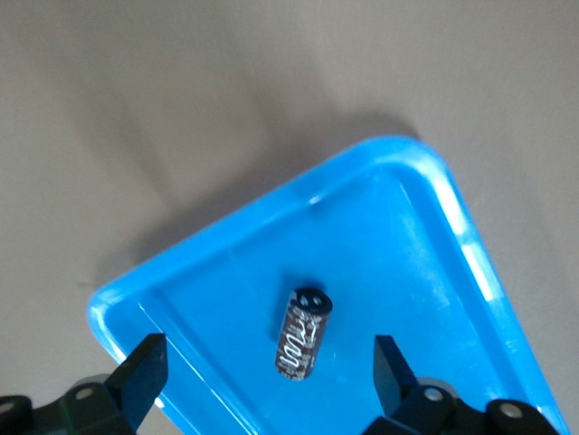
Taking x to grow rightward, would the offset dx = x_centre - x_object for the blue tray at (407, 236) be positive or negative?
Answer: negative
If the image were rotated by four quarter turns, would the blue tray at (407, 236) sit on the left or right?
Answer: right
